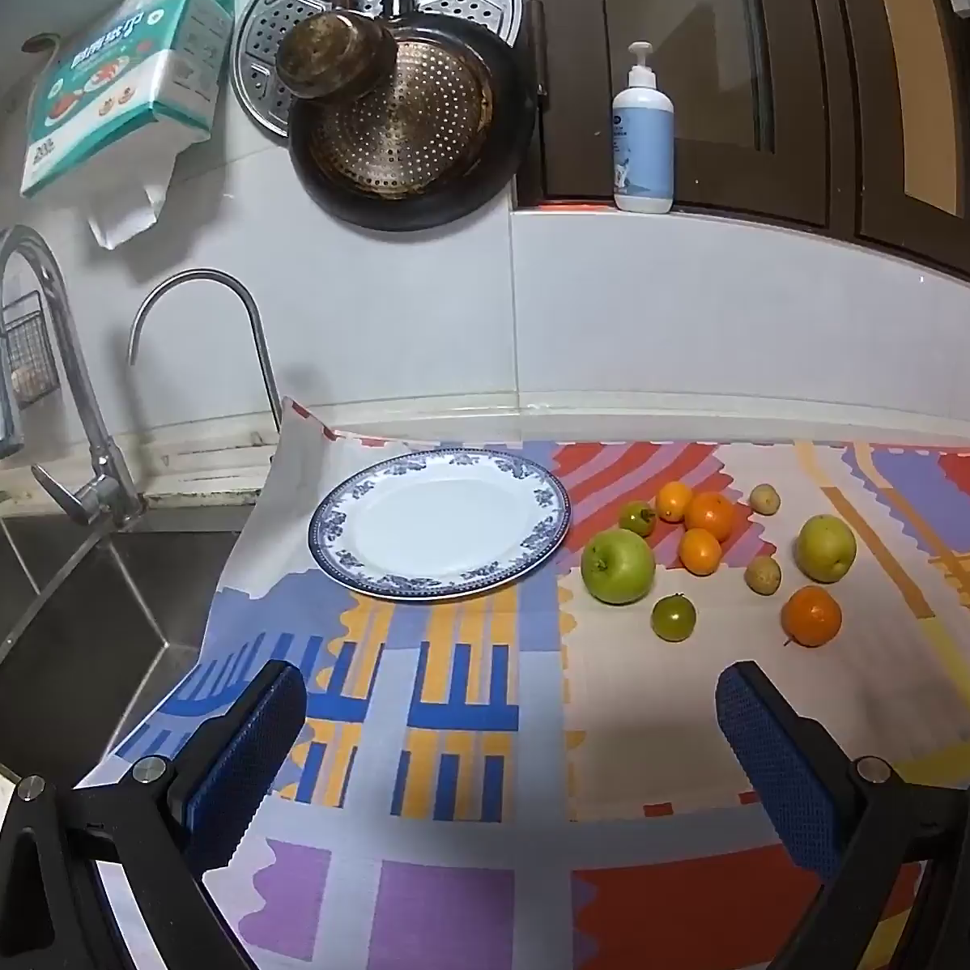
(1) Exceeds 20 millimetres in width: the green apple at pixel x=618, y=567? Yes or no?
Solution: yes
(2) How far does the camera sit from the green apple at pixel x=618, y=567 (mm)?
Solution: 313 millimetres
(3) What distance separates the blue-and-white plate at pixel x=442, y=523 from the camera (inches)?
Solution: 16.7 inches
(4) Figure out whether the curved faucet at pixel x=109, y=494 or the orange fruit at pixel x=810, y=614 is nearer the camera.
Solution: the orange fruit
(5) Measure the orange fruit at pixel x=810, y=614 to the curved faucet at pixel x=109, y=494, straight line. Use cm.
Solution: 70.7 centimetres
